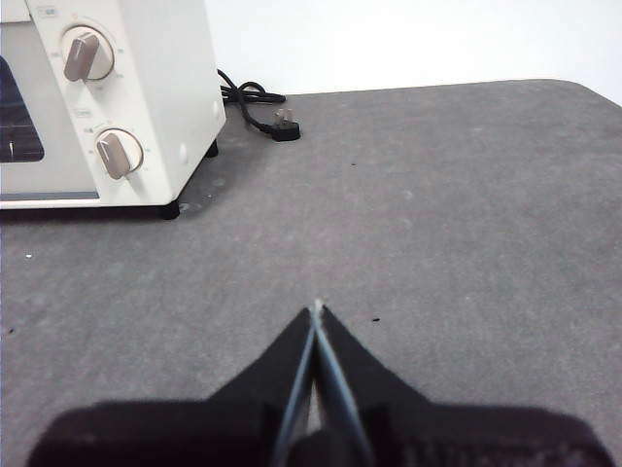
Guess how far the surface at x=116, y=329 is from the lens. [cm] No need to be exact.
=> 30 centimeters
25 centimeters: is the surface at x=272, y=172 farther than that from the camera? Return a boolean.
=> True
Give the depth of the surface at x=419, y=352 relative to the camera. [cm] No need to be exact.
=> 27 centimeters
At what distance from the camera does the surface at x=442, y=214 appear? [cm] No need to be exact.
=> 39 centimeters
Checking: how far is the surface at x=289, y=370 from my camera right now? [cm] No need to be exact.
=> 9 centimeters
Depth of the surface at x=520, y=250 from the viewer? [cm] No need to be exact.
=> 34 centimeters
